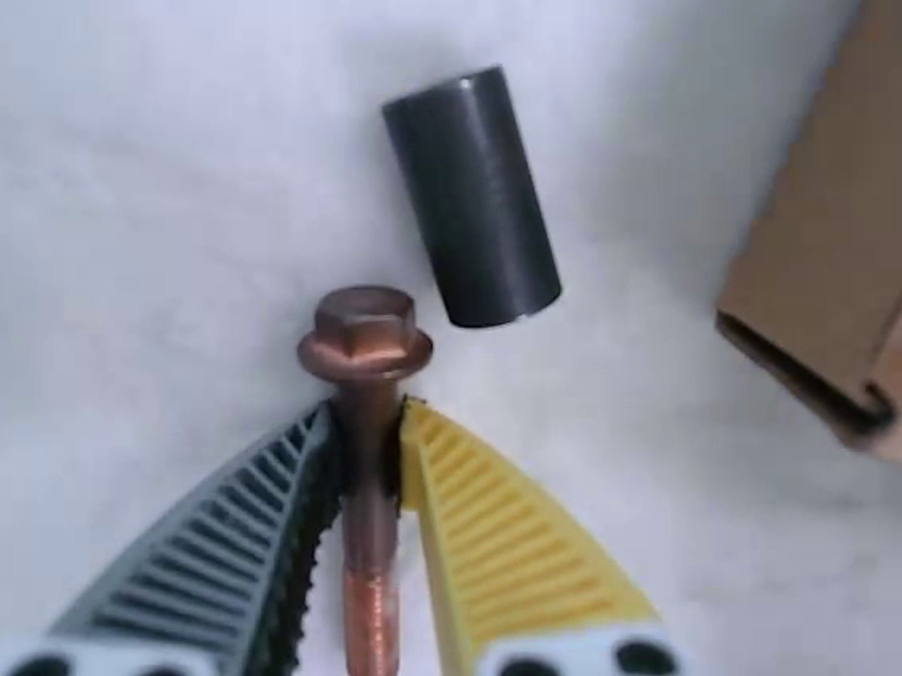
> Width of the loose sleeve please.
2.0 cm
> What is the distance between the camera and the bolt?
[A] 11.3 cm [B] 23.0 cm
A
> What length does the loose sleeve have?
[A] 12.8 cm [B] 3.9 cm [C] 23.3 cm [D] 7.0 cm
B
